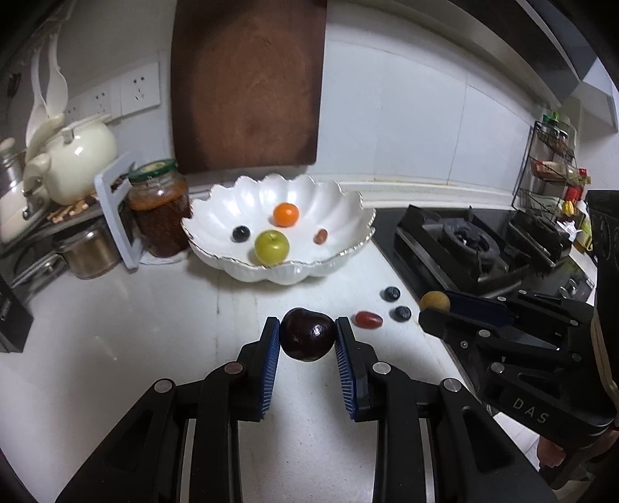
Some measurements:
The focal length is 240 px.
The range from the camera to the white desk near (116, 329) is 22.9 cm.
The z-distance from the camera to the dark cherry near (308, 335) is 10.7 cm.
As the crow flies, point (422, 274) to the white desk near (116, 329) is 44.3 cm.
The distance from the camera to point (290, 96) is 33.7 cm.
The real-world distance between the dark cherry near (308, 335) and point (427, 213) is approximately 35.5 cm.
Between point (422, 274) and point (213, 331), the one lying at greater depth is point (422, 274).
